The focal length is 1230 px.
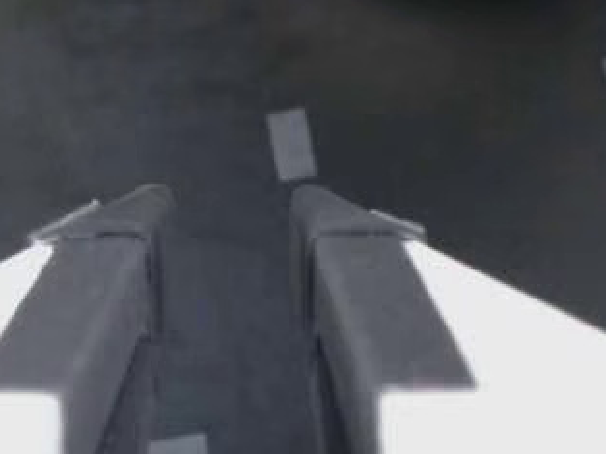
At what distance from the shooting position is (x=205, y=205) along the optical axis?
319 millimetres

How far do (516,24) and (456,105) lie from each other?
28 millimetres

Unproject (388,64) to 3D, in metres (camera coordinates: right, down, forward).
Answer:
(0.023, -0.043, 0.328)

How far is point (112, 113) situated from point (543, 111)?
113mm

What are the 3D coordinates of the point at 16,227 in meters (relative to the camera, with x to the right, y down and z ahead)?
(-0.075, 0.000, 0.319)

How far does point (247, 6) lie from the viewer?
33.4 centimetres

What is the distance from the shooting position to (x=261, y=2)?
0.334 metres

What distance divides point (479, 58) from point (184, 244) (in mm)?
92

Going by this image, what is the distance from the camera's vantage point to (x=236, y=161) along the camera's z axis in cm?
32.2

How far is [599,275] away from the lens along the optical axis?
0.312 meters

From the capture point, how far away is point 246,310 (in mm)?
312

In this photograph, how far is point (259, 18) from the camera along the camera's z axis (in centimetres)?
33.3

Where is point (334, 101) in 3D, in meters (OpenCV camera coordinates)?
(0.008, -0.033, 0.326)

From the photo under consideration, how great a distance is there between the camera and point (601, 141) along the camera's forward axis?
0.322 meters

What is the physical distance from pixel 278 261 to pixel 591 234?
79mm

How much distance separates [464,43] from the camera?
32.9cm

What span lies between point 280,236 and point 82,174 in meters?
0.055

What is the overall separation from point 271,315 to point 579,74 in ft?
0.337
